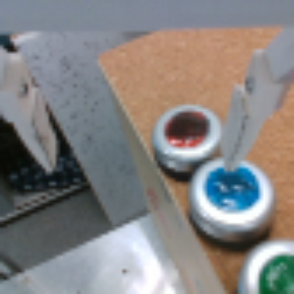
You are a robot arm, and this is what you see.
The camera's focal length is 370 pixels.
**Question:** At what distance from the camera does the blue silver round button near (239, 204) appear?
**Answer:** 28.1 cm

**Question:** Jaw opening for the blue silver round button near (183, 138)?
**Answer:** 6.5 cm

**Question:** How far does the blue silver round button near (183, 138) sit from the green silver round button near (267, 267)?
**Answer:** 13.0 cm

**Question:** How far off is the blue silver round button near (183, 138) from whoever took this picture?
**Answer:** 33.1 cm

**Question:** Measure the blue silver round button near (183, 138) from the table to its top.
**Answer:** 4.1 cm

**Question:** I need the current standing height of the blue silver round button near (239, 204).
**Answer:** 4.3 cm

